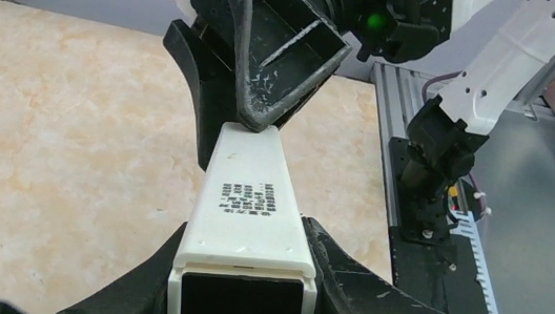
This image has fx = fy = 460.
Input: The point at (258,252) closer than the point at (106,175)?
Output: Yes
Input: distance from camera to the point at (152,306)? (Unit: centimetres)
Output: 7.9 cm
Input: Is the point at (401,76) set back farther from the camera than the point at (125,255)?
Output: Yes
